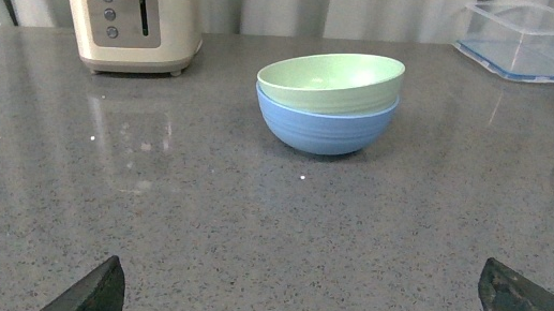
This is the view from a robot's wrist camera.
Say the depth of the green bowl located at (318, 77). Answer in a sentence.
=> Measured from the camera, the green bowl located at (318, 77) is 451 mm away.
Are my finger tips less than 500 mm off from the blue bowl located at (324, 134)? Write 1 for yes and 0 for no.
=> 1
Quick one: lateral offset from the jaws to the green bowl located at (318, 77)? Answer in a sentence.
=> For the fingers to line up with the green bowl located at (318, 77), the hand should shift 56 mm right.
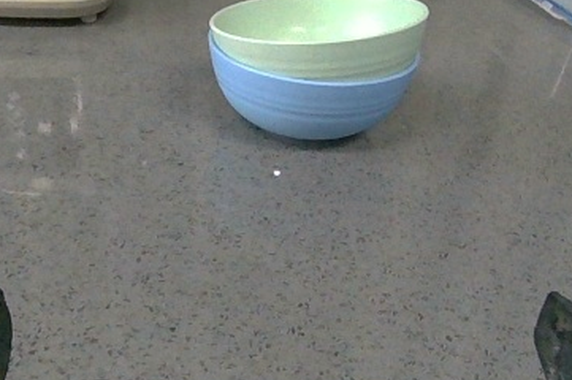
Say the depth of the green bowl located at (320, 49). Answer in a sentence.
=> Measured from the camera, the green bowl located at (320, 49) is 345 mm away.
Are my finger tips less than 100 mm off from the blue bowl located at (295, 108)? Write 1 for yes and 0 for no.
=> 0
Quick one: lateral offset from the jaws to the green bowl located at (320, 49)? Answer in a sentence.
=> For the fingers to line up with the green bowl located at (320, 49), the hand should shift 53 mm right.
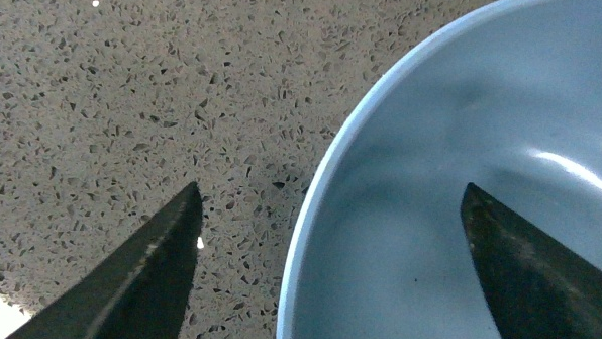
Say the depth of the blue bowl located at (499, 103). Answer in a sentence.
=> Measured from the camera, the blue bowl located at (499, 103) is 111 mm away.
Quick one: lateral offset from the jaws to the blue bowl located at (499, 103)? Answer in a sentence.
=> For the fingers to line up with the blue bowl located at (499, 103), the hand should shift 49 mm right.
